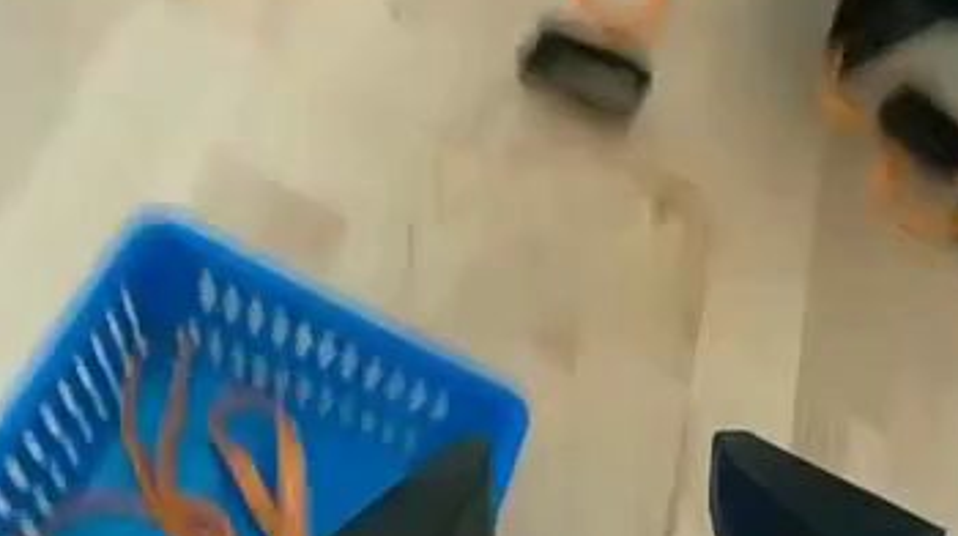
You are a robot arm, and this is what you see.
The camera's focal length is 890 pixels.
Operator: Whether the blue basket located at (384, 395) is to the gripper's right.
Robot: No.
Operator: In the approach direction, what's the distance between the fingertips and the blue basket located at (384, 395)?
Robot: 13.8 centimetres.
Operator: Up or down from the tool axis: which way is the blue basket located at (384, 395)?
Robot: Down.
